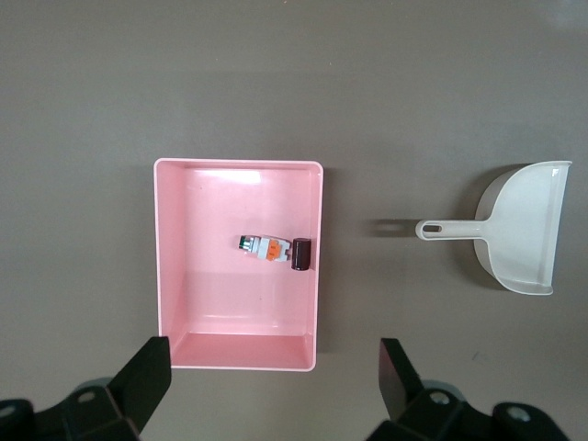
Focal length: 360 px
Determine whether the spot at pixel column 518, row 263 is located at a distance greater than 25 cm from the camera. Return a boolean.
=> true
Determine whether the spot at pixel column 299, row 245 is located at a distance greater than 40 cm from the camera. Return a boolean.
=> true
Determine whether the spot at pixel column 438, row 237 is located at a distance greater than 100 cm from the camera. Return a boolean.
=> false
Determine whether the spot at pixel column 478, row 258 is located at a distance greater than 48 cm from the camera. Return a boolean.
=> true
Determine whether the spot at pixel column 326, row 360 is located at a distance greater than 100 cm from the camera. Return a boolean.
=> false
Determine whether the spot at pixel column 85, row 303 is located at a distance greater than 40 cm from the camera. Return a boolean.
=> true
